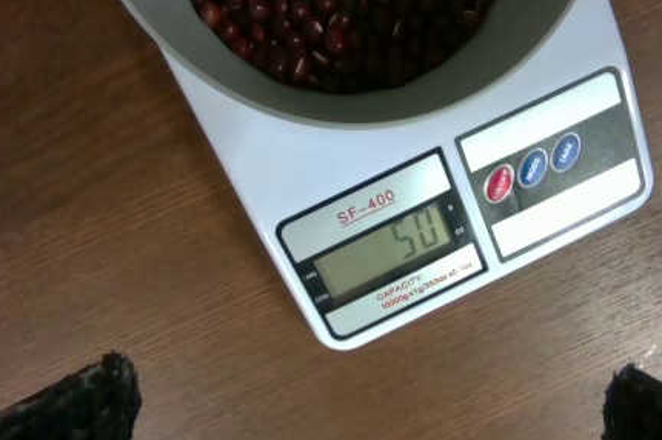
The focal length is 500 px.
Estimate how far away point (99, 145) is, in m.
0.190
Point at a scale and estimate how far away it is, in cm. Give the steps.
Pixel: (405, 211)
Opposite edges: (243, 205), (639, 115)
Size in the image = sqrt((639 - 243)^2 + (205 - 115)^2) = 406 px
Physical size ≈ 15.6 cm
Depth = focal length * physical size / size in the image = 500 * 15.6 / 406 = 19.2 cm
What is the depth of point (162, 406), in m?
0.212
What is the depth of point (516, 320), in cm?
22.7
